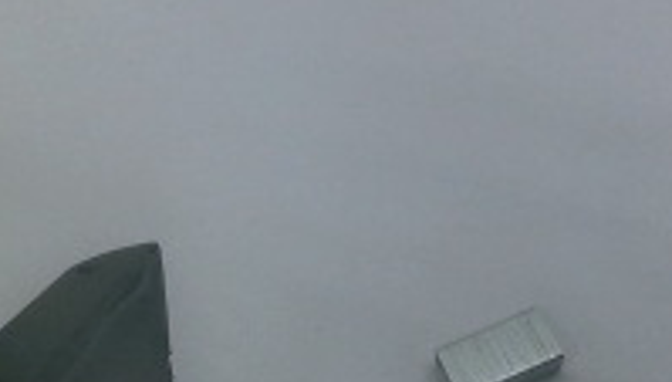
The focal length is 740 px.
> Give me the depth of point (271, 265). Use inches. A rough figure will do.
around 7 in
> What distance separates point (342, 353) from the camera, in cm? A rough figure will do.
around 16 cm
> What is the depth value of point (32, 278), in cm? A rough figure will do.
around 19 cm
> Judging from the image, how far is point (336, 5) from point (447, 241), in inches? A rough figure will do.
around 4 in
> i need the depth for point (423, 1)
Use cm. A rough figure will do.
around 23 cm
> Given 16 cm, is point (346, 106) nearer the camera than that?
no
